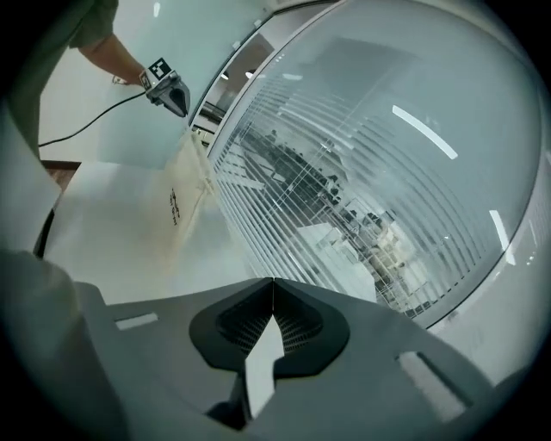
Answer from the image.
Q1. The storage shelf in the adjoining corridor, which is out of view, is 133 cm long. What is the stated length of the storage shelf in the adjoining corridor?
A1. The storage shelf is stated to be 133 cm long.

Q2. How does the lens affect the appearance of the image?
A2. The image has strong fisheye distortion, with curved lines and darkened corners.

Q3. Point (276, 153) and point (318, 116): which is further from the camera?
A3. point (276, 153)

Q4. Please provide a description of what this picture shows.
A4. A wide-angle view over a dark gripper shows a person at the upper left holding a similar device with a cable, beside a large glass panel with a room full of furniture visible through it.

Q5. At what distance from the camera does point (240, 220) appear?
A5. ~20.2 inches

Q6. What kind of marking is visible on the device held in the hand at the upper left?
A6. A black-and-white square marker

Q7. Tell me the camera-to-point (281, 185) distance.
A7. ~16.2 inches

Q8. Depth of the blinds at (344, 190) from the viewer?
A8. ~11.6 inches

